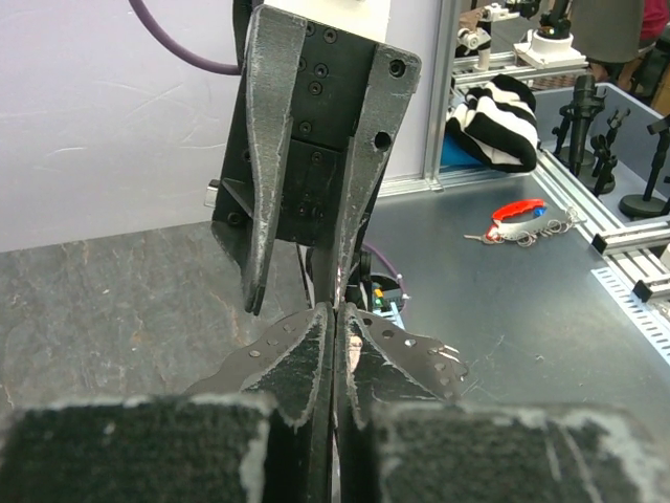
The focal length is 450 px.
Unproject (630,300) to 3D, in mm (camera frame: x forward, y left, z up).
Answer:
(694, -462, -76)

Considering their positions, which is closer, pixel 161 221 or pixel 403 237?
pixel 403 237

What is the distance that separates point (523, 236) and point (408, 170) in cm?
27.1

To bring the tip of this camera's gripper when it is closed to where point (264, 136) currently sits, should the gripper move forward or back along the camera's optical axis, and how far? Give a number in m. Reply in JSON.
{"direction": "forward", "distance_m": 0.027}

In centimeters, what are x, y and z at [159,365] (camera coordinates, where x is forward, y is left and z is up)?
(64.7, 25.0, -16.2)

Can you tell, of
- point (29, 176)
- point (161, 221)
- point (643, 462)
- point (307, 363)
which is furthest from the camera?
point (161, 221)

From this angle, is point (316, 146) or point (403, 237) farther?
point (403, 237)

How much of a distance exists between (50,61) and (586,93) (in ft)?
3.496

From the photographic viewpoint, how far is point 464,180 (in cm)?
94.1

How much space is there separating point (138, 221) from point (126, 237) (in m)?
0.056

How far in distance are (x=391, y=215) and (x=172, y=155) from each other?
1.375ft

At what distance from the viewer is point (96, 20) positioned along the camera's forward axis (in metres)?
0.661

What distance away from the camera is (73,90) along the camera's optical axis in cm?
71.9

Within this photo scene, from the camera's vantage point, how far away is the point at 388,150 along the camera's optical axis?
19.1cm

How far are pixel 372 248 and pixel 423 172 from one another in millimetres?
252

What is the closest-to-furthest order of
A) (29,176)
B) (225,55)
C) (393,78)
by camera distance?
(393,78), (225,55), (29,176)

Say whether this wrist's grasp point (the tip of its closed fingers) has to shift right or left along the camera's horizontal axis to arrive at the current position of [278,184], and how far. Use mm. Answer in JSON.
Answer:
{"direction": "left", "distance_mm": 21}

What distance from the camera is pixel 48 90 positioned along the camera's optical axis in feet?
2.336

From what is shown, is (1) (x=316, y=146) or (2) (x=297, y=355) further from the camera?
(1) (x=316, y=146)

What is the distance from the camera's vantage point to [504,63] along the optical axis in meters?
1.334

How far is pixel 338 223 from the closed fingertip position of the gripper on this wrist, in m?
0.036

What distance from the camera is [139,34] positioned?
68.4 cm

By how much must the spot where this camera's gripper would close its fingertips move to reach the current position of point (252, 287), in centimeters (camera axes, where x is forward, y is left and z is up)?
(0.6, 2.8, 0.7)

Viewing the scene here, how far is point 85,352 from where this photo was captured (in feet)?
2.192

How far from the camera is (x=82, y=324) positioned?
27.79 inches

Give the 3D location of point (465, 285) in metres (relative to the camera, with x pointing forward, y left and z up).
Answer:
(0.730, -0.211, -0.055)

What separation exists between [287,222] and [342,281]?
0.261 feet
